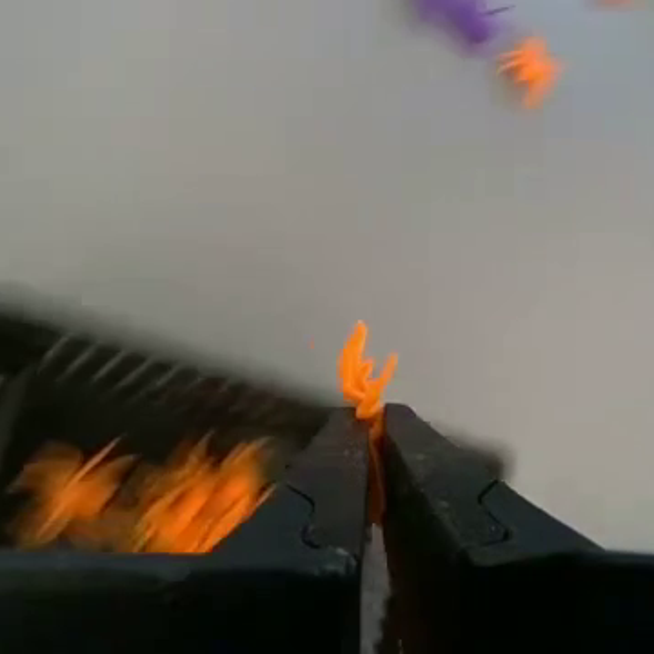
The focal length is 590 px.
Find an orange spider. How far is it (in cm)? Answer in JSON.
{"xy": [529, 64], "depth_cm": 26.4}
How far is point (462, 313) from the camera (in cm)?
24.5
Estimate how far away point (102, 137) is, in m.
0.186
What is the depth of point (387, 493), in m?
0.084
